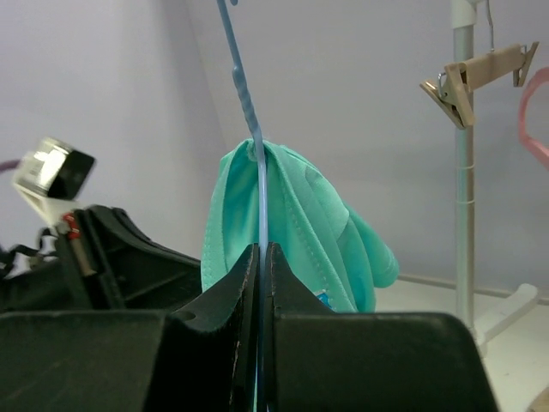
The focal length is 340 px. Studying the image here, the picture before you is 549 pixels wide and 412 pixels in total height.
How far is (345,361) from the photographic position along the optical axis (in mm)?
31

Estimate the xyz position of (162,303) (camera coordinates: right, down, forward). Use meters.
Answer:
(-0.090, 0.075, 0.266)

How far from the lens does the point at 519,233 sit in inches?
23.58

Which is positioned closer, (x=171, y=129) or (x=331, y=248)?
(x=331, y=248)

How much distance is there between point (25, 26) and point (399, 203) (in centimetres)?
78.4

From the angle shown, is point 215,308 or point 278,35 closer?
point 215,308

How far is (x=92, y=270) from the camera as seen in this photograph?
0.800 ft

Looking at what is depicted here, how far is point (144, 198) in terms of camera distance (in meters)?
0.793

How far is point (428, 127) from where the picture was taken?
63.0 centimetres

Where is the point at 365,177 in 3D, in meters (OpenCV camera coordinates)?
(0.198, -0.069, 0.748)

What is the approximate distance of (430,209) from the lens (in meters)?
0.684

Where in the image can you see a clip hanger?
(476,73)

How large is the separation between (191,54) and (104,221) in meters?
0.737

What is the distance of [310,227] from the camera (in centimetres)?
16.8

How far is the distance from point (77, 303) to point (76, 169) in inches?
4.09

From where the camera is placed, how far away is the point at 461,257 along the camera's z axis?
47.5 cm

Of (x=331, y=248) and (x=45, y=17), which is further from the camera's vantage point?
(x=45, y=17)

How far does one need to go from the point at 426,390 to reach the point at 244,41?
0.893 metres

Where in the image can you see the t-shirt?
(292, 227)
